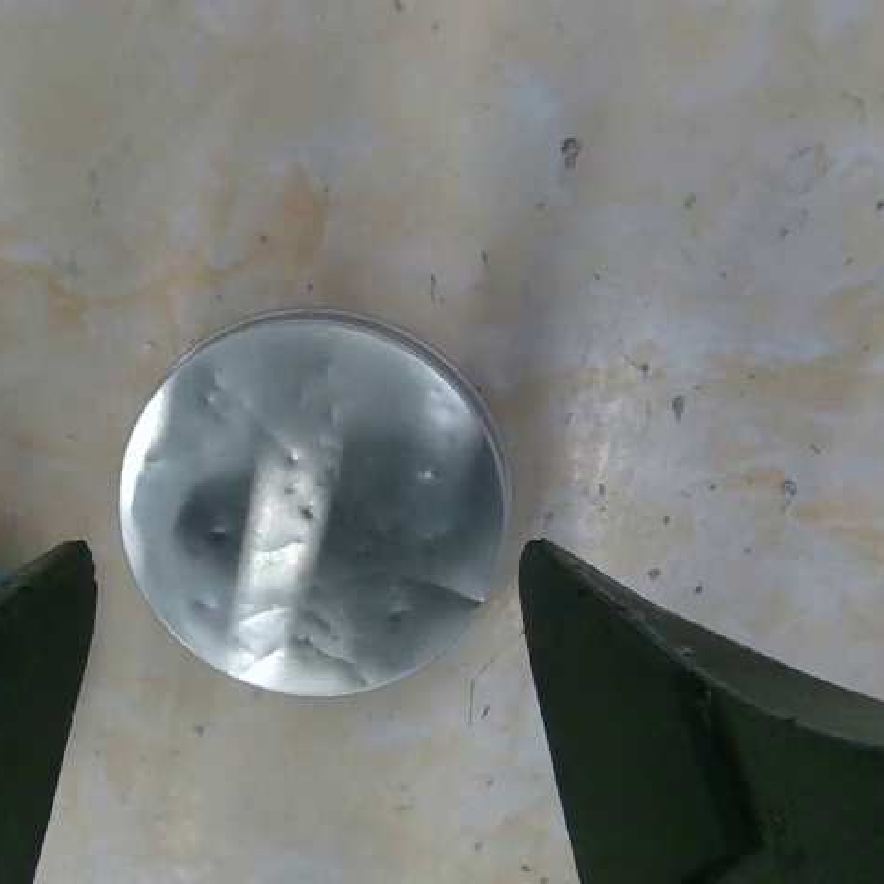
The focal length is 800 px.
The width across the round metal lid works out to 8.0 centimeters.
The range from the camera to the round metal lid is 16.4 centimeters.
